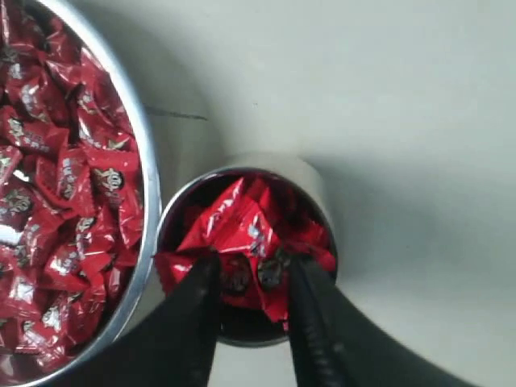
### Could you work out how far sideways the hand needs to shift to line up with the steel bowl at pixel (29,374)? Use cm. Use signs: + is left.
12.3

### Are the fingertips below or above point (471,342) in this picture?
above

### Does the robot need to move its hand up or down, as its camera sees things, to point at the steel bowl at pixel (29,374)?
down

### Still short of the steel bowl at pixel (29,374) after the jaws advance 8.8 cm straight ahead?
no

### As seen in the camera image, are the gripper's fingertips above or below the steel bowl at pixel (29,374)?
above

